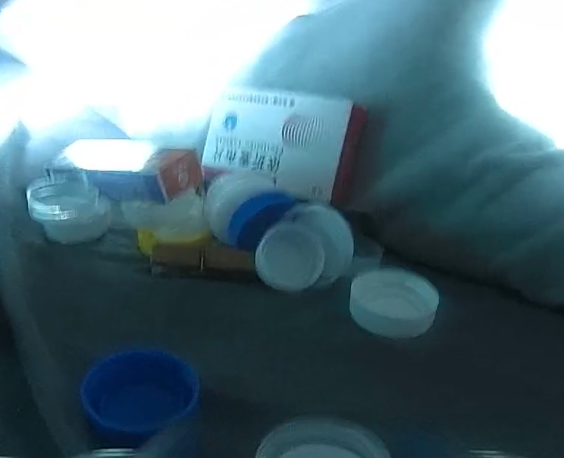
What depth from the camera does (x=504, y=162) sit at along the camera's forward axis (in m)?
0.264

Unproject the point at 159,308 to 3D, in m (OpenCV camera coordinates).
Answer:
(-0.055, 0.035, 0.238)

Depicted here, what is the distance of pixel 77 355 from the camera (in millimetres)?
201

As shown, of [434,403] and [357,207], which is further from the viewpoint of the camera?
[357,207]

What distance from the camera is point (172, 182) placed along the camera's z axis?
276mm

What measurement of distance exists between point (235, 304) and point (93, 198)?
0.358ft

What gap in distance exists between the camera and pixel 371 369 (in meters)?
0.212

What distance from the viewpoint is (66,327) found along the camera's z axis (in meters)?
0.216

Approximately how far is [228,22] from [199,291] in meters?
0.303

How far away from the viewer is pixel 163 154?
0.289m

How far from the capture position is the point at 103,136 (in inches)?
17.22

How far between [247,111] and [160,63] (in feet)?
0.462

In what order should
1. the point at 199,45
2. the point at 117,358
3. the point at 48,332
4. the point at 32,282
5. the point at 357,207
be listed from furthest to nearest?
1. the point at 199,45
2. the point at 357,207
3. the point at 32,282
4. the point at 48,332
5. the point at 117,358

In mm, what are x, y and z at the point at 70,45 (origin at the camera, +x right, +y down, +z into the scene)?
(-231, -207, 547)

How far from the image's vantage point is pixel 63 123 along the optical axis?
458 millimetres

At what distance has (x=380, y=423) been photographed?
7.26 inches

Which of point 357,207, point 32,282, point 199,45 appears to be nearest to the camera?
point 32,282

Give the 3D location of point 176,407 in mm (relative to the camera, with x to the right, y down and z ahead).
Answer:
(-37, 61, 178)

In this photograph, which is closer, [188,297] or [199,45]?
[188,297]

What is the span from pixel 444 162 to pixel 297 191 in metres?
0.087

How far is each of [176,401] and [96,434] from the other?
0.031 metres

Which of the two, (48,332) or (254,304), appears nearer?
(48,332)

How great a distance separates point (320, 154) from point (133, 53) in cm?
25.2
